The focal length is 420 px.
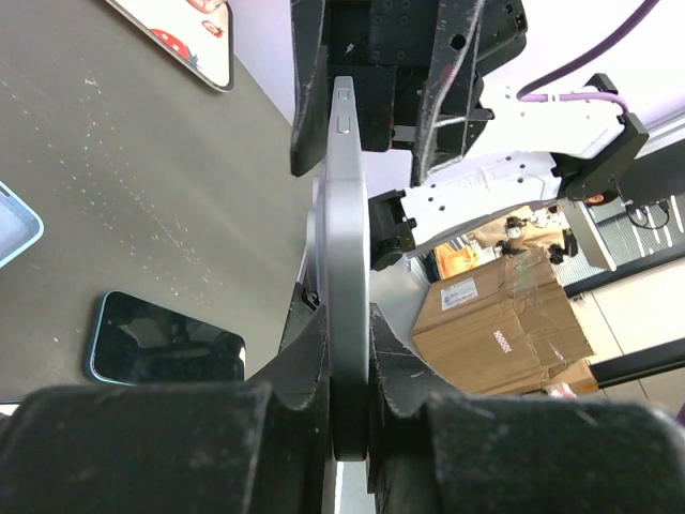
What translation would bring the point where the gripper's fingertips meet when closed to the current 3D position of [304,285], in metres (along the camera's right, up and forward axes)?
(-0.060, -0.018, 0.417)

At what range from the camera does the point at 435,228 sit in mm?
536

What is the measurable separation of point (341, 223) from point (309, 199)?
630 millimetres

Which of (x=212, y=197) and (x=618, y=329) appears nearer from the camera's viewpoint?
(x=212, y=197)

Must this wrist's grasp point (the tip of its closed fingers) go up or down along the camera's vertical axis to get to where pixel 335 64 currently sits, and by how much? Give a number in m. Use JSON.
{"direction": "up", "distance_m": 0.135}

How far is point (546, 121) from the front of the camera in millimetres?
406

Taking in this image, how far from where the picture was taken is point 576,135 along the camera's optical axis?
1.417 ft

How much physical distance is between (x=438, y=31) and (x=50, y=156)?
0.310m

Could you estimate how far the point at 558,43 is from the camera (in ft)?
2.325

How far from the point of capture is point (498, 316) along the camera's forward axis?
28.33 inches

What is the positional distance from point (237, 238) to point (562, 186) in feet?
1.309

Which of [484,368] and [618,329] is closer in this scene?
[484,368]

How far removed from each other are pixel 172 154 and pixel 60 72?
11.9cm

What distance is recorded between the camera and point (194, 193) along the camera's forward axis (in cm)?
45.8

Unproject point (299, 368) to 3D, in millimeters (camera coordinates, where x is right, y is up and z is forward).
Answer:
(-10, -23, 86)

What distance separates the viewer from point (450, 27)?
0.688 feet

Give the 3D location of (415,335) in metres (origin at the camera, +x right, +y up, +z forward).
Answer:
(0.127, -0.146, 0.783)

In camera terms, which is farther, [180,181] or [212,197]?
[212,197]

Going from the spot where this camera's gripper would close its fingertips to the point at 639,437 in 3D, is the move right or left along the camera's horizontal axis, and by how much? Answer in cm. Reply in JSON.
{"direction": "right", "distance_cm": 2.1}

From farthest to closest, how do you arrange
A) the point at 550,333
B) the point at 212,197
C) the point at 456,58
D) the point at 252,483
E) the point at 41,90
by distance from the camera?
the point at 550,333, the point at 212,197, the point at 41,90, the point at 456,58, the point at 252,483

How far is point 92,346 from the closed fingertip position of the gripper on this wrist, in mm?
231

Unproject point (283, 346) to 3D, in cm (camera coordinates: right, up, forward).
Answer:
(-7.4, -10.1, 47.7)

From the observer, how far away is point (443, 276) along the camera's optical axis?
3.490ft

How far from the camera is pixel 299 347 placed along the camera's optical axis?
0.099m

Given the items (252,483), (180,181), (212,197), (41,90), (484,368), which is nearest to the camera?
(252,483)

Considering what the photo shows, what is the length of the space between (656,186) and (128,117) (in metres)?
1.026

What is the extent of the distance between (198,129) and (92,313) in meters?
0.286
